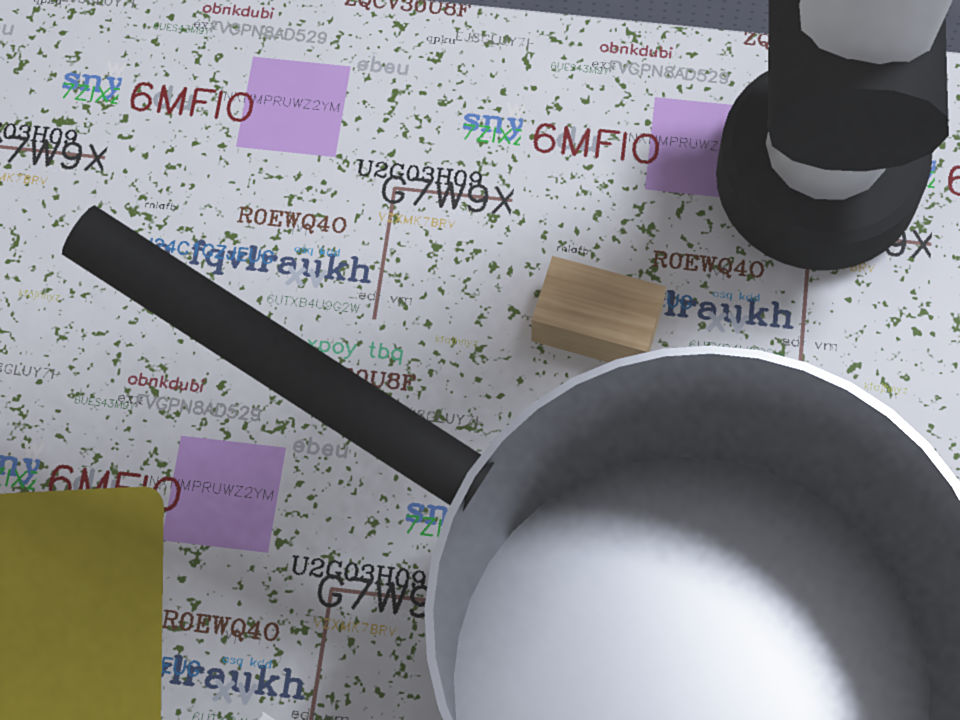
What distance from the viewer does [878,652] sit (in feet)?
2.624

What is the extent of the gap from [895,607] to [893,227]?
0.157 meters

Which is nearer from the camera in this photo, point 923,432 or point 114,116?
point 923,432

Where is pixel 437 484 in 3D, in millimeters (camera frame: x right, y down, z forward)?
(-15, 44, 717)

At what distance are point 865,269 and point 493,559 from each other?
20.5 centimetres

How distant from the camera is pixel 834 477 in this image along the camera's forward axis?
0.795 metres

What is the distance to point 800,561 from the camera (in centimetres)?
81.4

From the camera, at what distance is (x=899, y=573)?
804 mm

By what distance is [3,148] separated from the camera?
89.4 cm

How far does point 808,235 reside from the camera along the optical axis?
2.734 feet

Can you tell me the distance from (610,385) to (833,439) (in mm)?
92

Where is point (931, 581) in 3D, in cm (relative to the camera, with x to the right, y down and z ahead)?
(17.3, 8.5, 77.0)

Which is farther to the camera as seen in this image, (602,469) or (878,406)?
(602,469)

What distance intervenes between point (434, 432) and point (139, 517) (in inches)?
6.77

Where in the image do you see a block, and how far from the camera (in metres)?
[596,311], 0.833 metres

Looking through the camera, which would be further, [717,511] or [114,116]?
[114,116]

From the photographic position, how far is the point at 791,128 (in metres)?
0.757

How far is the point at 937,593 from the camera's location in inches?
30.14
